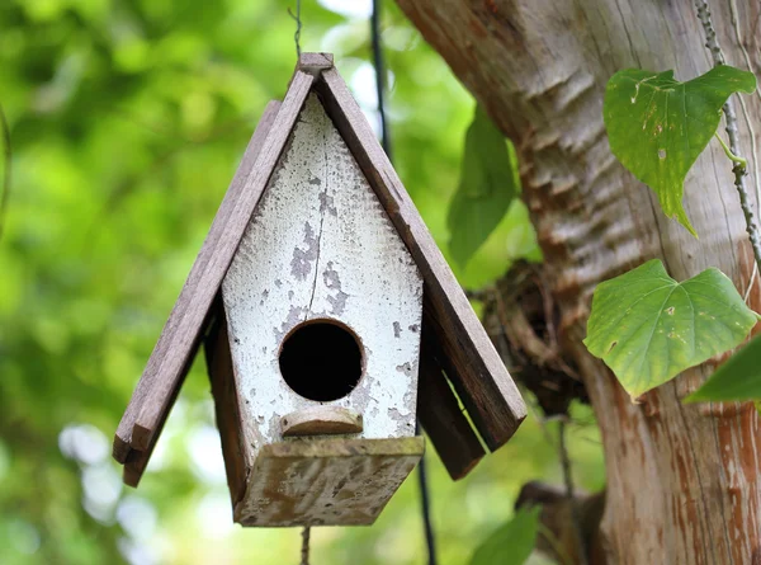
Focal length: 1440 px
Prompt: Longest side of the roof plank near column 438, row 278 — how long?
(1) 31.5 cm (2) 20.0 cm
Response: 2

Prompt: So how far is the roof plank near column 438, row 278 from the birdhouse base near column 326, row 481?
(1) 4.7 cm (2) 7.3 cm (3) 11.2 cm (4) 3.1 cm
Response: 3

